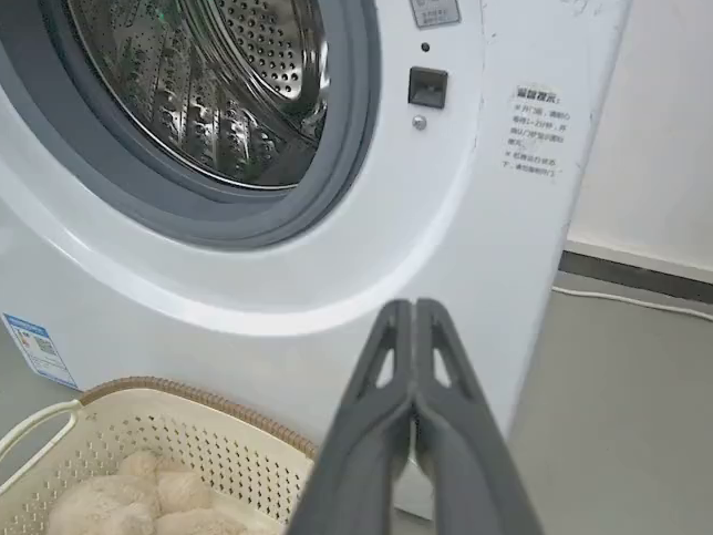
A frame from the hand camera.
**How much distance separates the camera from pixel x=24, y=342? Give it in cm.**
70

**What is the distance between pixel x=24, y=342 and pixel x=220, y=258, measured point to point? Give it in cm.**
38

**Which is closer to where the photo was taken from, pixel x=540, y=364 or pixel x=220, y=258?**
pixel x=220, y=258

**Q: distance between pixel x=562, y=292 and pixel x=482, y=84? Give it in cm.**
69

**Pixel x=482, y=84 is it farther from camera than pixel x=282, y=347? Reply YES or NO.**
NO

**between pixel x=186, y=528 and pixel x=562, y=292 which is further from camera**
pixel x=562, y=292

**How long would a straight line from pixel x=282, y=347 to pixel x=540, y=364 be? Give it in cm.**
45

